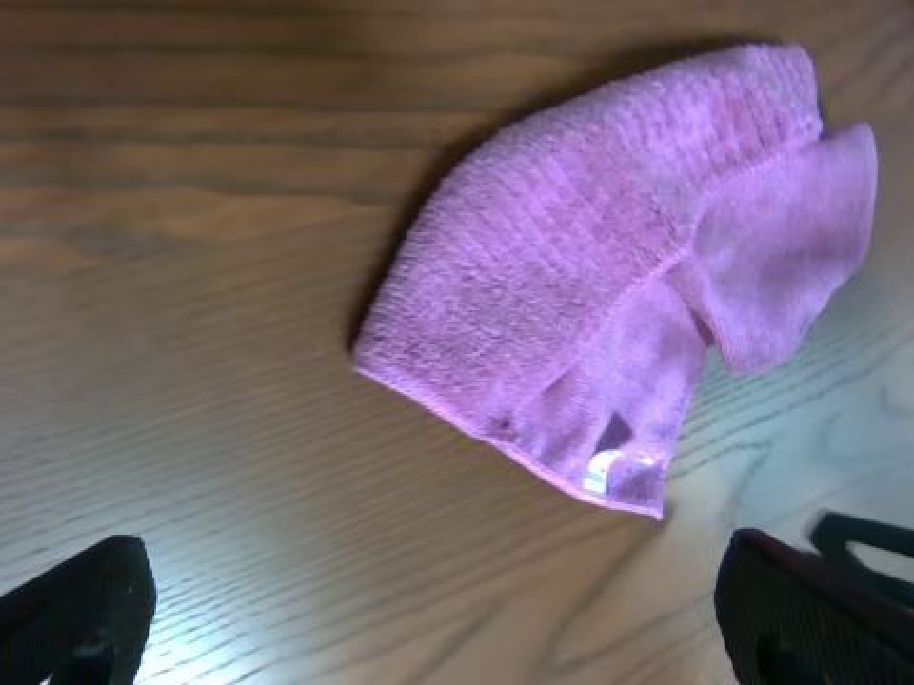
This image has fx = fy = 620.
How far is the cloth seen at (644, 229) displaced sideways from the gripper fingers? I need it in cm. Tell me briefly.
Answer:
Best guess: 9.0 centimetres right.
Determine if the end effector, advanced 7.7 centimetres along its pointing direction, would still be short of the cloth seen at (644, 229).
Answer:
Yes
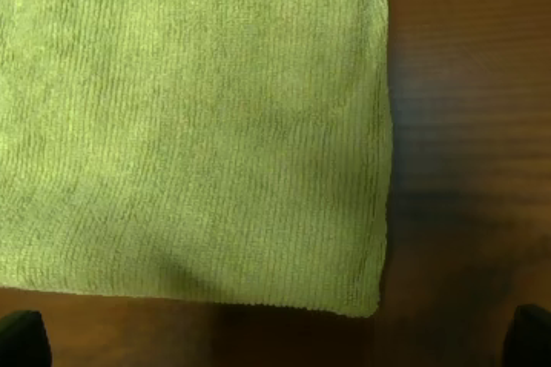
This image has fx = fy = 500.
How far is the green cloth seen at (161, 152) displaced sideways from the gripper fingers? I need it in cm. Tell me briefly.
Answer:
Best guess: 3.2 centimetres left.
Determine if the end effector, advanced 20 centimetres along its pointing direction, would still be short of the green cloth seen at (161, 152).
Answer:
No
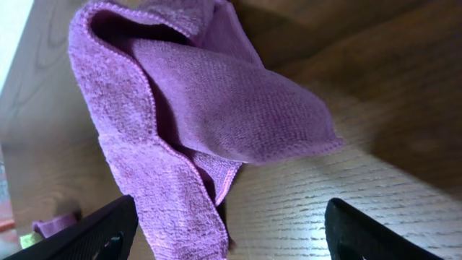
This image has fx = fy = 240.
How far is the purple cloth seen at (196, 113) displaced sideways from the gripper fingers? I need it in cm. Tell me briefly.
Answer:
Best guess: 1.7 centimetres left.
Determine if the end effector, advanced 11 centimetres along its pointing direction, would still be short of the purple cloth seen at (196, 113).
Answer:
No
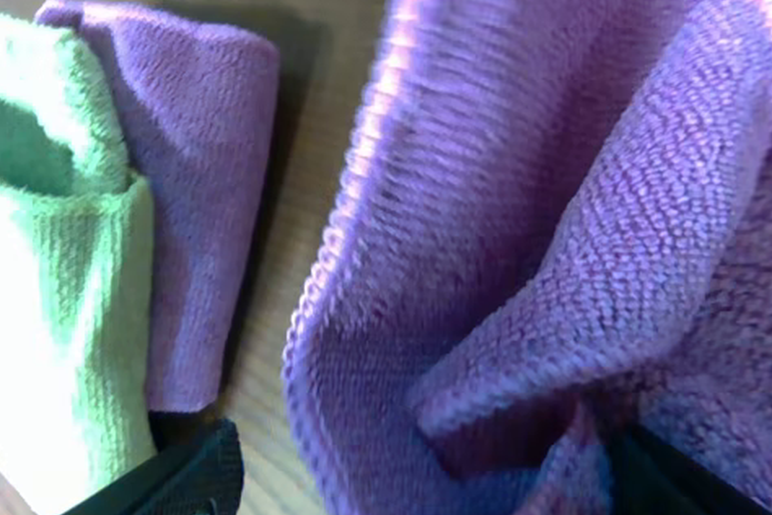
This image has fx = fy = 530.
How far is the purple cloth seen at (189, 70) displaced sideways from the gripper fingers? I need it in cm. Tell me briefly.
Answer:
Best guess: 6.8 centimetres left.
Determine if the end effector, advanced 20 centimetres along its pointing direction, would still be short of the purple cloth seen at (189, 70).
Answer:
No
